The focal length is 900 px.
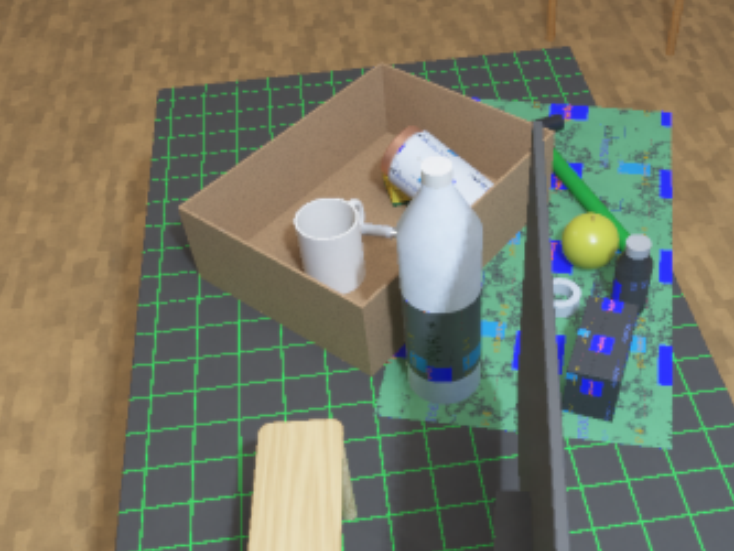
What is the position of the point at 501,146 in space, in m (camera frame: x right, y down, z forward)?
(0.191, -0.182, 1.288)

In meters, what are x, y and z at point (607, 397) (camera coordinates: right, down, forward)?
(0.268, 0.135, 0.978)

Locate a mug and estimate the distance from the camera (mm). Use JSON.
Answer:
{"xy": [331, 254], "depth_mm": 1139}

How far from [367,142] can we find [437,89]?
0.15 metres

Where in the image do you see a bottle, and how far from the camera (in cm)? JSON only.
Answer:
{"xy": [633, 272], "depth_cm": 106.8}

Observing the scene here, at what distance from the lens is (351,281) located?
1181 millimetres

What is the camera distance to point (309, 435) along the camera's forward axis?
85.8 cm

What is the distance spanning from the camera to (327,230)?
1.21 meters

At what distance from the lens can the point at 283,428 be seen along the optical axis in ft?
2.84

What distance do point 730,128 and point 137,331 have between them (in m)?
1.96

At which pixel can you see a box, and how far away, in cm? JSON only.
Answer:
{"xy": [600, 358], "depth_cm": 97.8}

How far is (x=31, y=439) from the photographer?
1.95 meters

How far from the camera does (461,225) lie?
0.88 m

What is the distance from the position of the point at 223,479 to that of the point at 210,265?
312mm

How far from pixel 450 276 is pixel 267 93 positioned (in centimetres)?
75.1

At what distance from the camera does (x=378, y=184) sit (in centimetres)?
134.9

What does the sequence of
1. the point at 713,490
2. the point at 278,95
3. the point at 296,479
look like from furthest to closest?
the point at 278,95
the point at 713,490
the point at 296,479

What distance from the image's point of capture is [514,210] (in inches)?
47.70

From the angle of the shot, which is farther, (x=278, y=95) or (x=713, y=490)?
(x=278, y=95)
